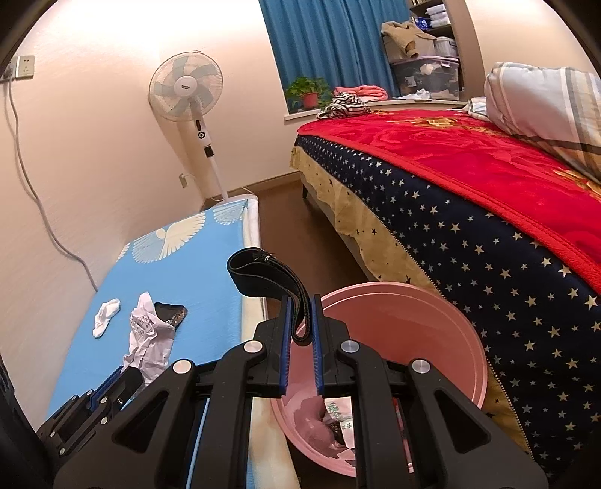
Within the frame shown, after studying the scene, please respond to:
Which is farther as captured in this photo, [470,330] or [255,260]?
[470,330]

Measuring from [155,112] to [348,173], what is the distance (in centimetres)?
124.4

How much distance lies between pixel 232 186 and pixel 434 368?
1747 millimetres

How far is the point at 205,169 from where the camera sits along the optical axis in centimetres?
152.7

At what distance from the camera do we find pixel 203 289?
366mm

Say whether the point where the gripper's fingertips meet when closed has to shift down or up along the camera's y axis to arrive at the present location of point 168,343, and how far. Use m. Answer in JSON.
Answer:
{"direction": "down", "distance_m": 0.049}

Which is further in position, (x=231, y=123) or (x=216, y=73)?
(x=231, y=123)

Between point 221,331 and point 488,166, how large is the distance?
0.43m

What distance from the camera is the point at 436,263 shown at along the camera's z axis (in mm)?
270

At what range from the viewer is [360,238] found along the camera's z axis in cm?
52.7

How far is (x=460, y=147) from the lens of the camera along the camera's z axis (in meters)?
0.30

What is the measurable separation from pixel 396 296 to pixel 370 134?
0.40 metres

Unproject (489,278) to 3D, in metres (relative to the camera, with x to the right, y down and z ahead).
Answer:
(0.196, 0.032, 0.179)

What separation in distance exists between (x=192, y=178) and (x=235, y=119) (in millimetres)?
518

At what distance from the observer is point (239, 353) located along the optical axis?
2.90 inches

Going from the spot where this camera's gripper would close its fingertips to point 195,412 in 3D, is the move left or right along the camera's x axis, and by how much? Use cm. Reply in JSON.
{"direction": "left", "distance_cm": 3.6}

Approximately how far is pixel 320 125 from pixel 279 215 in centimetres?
62.2

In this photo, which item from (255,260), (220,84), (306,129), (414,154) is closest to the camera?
(255,260)

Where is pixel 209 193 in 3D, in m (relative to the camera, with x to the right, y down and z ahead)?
(-0.686, -0.410, 1.631)

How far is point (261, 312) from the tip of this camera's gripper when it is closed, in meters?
0.18

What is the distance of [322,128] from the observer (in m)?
0.77

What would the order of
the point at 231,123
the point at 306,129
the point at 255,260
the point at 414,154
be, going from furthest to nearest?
1. the point at 231,123
2. the point at 306,129
3. the point at 414,154
4. the point at 255,260

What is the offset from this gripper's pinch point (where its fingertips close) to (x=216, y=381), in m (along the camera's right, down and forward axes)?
(-0.027, 0.005, -0.070)

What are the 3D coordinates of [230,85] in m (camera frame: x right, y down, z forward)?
(-0.474, -1.103, 1.249)

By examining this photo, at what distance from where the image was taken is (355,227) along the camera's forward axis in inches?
22.26

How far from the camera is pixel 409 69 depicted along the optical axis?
62.79 inches

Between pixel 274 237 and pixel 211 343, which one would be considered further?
pixel 274 237
